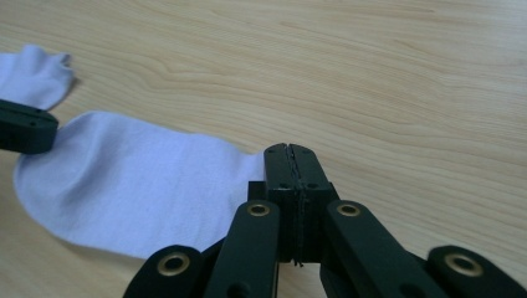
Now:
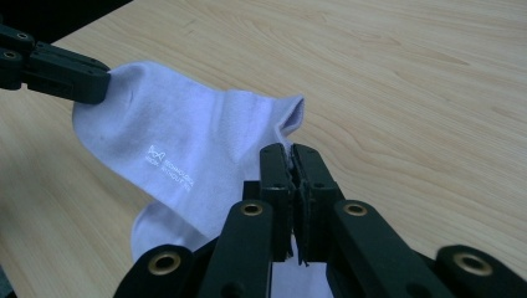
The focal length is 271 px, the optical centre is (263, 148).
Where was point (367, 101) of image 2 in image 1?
[183, 36]
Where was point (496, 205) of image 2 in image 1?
[261, 88]
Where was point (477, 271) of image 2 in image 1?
on the gripper
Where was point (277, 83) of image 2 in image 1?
[111, 37]
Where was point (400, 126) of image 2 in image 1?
[205, 48]
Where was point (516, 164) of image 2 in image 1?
[285, 57]
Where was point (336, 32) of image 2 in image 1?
out of view
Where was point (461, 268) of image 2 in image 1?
on the gripper
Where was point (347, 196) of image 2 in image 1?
[147, 107]
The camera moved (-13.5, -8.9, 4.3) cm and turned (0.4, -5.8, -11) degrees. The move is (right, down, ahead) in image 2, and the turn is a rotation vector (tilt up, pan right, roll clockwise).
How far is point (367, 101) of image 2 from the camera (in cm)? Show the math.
Match in image 1: (183, 36)
Lens distortion: small
With the camera's turn undone = (183, 36) rotated by (-0.4, 5.8, 11) degrees = (234, 30)
Shift in x = 234 - 367 = -133 px
Pixels from centre = 234 - 263 = -29 px
Depth = (focal length × move right - pixels from centre × move ahead) / shift = (271 × (-13.5) - (-29) × 4.3) / (-133) = (-3658.5 - (-124.7)) / (-133) = -3533.8 / (-133) = 26.6 cm
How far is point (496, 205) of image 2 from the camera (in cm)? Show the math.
Match in image 1: (261, 88)
Lens distortion: small
With the camera's turn undone = (261, 88) rotated by (-0.4, 5.8, 11) degrees = (300, 93)
Shift in x = 300 - 496 = -196 px
Pixels from centre = 300 - 263 = 37 px
Depth = (focal length × move right - pixels from centre × move ahead) / shift = (271 × (-13.5) - 37 × 4.3) / (-196) = (-3658.5 - 159.1) / (-196) = -3817.6 / (-196) = 19.5 cm
